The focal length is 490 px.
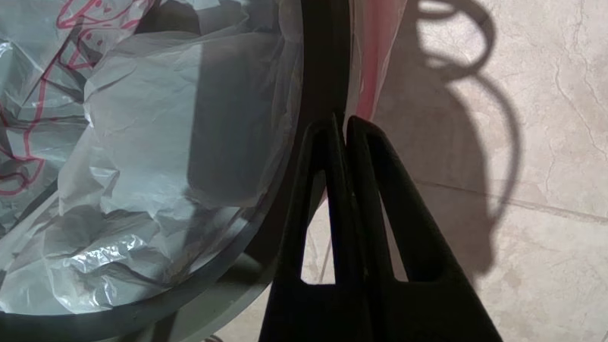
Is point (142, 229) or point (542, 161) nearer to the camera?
point (142, 229)

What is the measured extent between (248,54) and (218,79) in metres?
0.01

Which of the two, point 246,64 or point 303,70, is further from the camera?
point 246,64

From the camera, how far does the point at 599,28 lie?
35.5 centimetres

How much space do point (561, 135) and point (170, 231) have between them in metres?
0.35

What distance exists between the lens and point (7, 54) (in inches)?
9.27

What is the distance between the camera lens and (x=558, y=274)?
47.3 cm

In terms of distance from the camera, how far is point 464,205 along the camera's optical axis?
0.45 m

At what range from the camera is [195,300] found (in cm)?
15.8

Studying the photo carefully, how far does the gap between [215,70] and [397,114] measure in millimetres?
270

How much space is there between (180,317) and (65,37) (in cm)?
16.5

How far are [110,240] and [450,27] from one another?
0.30 metres

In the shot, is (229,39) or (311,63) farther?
(229,39)

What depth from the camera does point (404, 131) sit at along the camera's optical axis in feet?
1.37

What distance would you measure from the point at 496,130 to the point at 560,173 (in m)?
0.07

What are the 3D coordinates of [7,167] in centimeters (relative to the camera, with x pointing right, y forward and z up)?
(-14.1, 23.0, 0.2)

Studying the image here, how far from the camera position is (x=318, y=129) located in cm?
12.5

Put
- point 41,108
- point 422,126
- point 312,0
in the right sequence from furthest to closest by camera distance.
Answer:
point 422,126 → point 41,108 → point 312,0

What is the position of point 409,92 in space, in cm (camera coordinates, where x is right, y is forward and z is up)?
(8.7, 39.9, 6.4)

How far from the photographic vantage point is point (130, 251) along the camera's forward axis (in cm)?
17.3

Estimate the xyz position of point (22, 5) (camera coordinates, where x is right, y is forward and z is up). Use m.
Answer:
(-0.140, 0.238, 0.082)

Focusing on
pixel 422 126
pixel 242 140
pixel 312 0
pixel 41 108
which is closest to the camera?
pixel 312 0

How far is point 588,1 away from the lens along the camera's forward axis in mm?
346
